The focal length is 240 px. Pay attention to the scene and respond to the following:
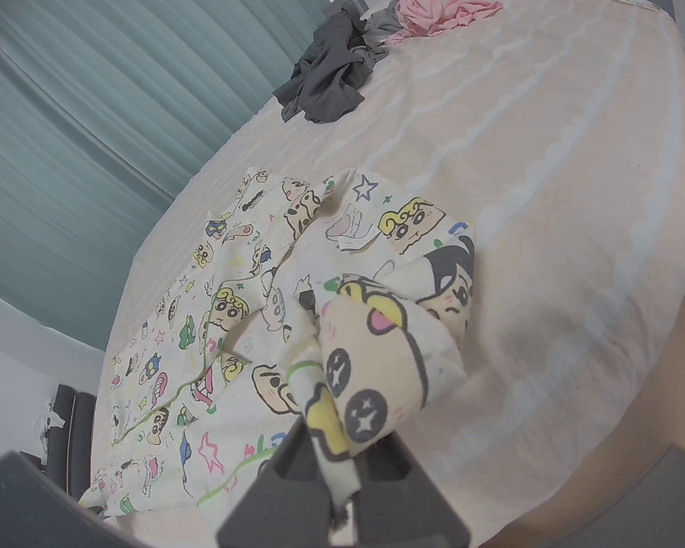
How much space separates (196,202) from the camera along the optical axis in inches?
25.52

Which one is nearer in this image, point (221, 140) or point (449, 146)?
point (449, 146)

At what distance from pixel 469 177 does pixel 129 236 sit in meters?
1.922

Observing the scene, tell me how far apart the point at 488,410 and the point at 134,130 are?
177.9 centimetres

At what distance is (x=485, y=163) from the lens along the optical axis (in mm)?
151

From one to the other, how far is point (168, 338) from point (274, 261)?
0.224m

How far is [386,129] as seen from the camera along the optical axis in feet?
0.810

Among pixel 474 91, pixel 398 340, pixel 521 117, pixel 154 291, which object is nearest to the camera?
pixel 398 340

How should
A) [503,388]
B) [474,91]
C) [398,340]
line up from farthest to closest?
[474,91] → [503,388] → [398,340]

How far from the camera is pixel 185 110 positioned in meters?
1.047

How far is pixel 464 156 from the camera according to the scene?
165mm

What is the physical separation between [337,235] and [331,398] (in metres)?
0.134

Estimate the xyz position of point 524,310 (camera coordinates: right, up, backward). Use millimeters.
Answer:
(89, -18, -99)

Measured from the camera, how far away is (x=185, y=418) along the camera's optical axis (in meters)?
0.175

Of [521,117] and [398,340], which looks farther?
[521,117]

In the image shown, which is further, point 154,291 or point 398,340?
point 154,291

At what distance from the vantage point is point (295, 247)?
20.8 cm

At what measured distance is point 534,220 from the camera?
0.372 feet

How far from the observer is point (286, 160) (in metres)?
0.367

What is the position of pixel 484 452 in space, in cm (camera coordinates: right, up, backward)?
(6.3, -7.9, -8.1)

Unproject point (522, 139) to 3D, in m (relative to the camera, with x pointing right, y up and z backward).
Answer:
(0.140, 0.102, -0.141)

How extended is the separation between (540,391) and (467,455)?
0.141 feet

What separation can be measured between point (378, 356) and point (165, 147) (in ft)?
5.539
